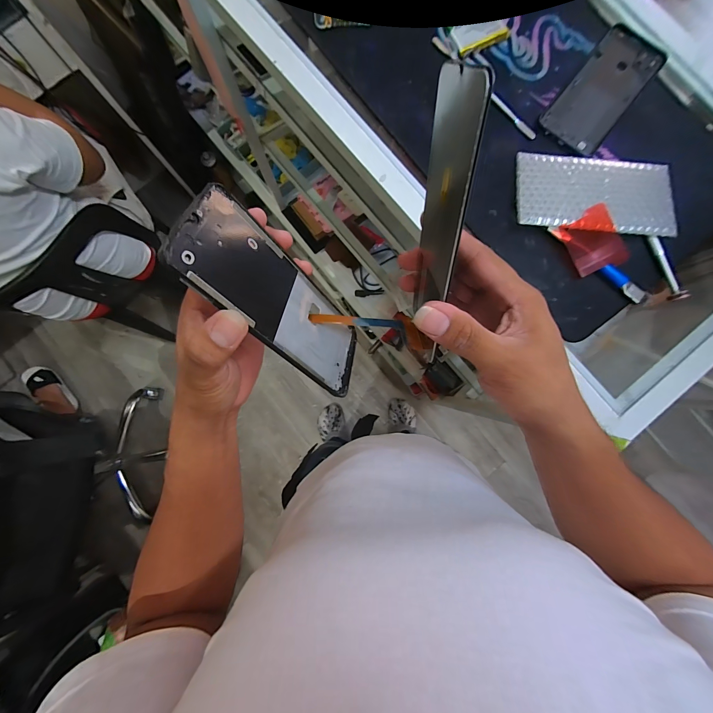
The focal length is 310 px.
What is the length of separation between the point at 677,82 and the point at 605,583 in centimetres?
51.6

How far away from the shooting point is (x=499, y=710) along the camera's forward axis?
0.428 ft

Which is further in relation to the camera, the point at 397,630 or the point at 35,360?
the point at 35,360

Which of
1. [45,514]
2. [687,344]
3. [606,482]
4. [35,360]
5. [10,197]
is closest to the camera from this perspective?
[606,482]

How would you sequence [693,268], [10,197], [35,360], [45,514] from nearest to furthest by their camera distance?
[693,268] → [10,197] → [45,514] → [35,360]

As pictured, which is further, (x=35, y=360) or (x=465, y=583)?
(x=35, y=360)

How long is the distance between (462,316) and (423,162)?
0.877 feet

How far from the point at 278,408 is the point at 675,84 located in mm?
1335

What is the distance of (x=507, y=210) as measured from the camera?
348mm

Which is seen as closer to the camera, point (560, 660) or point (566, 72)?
point (560, 660)

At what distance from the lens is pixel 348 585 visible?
0.600 ft

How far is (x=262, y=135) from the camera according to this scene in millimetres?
823

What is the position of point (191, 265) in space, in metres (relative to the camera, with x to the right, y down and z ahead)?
(-0.088, -0.048, 0.167)

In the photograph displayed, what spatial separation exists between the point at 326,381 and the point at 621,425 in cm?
32.4

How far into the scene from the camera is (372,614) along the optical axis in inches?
6.59

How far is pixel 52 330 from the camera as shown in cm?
140.1

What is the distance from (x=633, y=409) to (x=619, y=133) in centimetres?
30.4

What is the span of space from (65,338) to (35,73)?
1.03 metres

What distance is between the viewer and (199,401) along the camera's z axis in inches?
8.75

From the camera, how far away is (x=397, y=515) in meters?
0.24

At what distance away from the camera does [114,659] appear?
0.23 metres

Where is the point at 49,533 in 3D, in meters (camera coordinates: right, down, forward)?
(-0.800, 0.461, 0.817)

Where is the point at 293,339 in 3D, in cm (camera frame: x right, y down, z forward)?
(-4.4, -1.2, 22.0)
